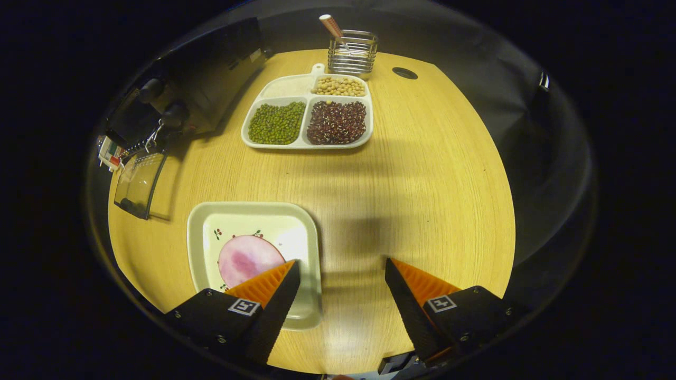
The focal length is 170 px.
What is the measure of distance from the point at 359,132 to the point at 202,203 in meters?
0.201

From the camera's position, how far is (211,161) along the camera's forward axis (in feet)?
0.567

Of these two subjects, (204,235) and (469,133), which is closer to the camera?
(204,235)

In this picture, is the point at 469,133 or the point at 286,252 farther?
the point at 469,133

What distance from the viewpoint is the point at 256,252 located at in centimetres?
14.2

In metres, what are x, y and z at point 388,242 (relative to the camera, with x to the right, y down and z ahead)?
(0.048, 0.054, 0.155)

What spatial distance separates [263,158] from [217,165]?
0.068 m

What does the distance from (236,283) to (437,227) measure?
0.225m

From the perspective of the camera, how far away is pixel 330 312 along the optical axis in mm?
131

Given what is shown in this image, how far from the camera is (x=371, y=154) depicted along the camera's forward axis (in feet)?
0.597

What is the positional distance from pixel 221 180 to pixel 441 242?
0.266m

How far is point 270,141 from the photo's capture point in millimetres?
169

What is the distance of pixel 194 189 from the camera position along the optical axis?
0.161 metres

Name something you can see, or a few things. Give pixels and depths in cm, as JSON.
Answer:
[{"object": "pink food", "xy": [248, 259], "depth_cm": 13.8}]

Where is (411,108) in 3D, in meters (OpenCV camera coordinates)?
(0.109, -0.148, 0.211)

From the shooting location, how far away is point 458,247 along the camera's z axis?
15.4 cm

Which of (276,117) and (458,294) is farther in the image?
(276,117)

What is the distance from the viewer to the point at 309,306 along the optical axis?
132 mm
